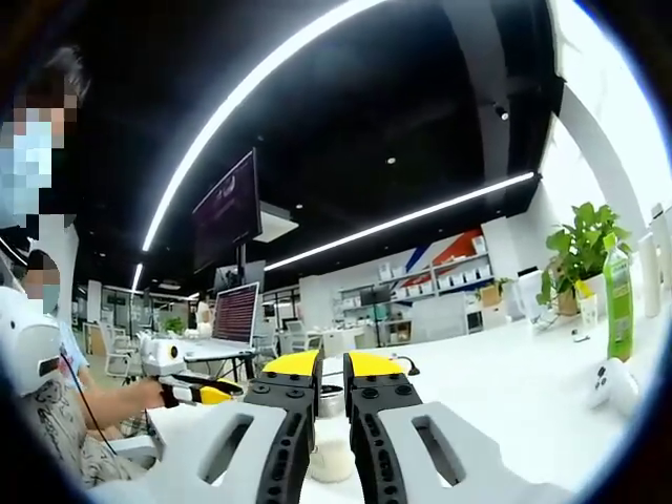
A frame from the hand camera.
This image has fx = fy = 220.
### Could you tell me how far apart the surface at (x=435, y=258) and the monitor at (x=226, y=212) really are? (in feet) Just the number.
16.9

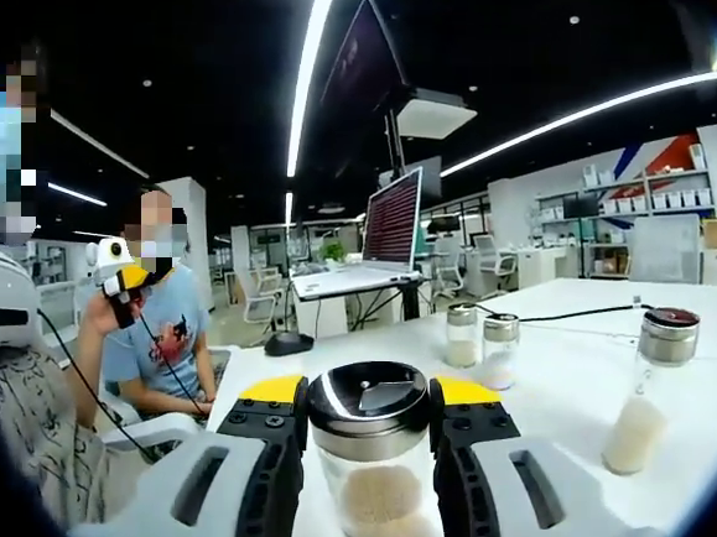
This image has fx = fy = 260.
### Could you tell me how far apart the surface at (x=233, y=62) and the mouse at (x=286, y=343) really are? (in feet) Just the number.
8.8

